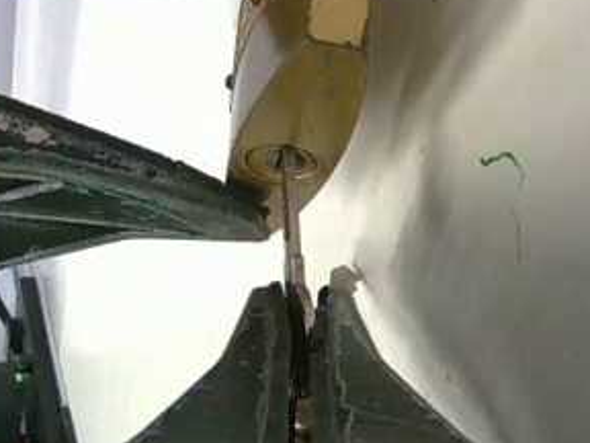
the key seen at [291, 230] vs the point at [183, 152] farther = point at [183, 152]
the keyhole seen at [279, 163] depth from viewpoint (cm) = 14.5
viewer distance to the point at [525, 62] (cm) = 12.9
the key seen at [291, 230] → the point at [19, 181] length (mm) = 48
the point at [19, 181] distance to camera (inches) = 5.9
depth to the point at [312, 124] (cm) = 13.5
